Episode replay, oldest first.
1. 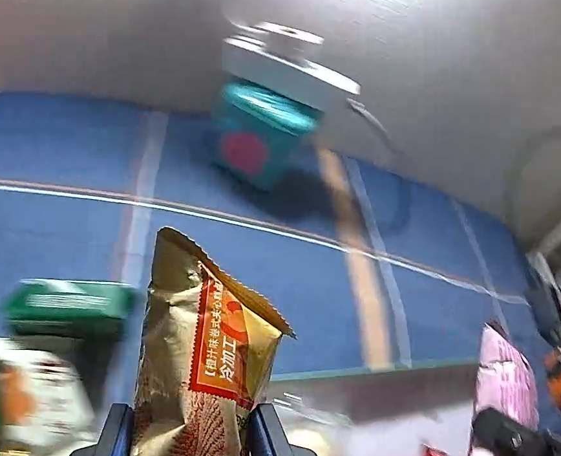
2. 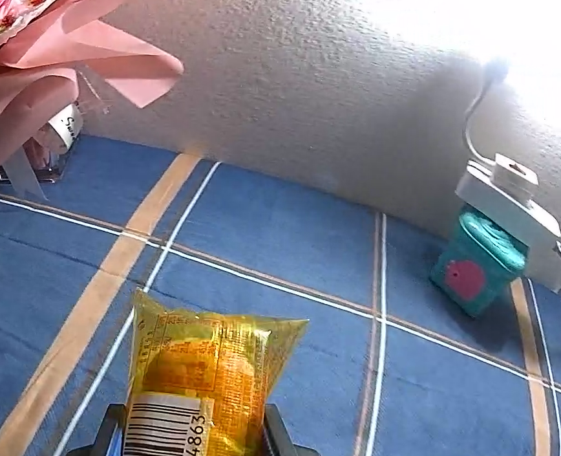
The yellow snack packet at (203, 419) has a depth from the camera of 94 mm.
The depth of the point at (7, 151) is 235 mm.
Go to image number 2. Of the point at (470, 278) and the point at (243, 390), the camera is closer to the point at (243, 390).
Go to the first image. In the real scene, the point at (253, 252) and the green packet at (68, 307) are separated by 167 mm, point to point.
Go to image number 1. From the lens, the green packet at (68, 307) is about 191 mm away.
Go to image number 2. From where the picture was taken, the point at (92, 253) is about 315 mm away.
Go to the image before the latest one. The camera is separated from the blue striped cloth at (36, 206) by 271 mm.
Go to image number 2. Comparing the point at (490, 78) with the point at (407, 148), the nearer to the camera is the point at (490, 78).
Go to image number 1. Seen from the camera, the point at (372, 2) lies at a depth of 369 mm.
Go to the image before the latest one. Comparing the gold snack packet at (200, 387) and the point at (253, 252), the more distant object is the point at (253, 252).
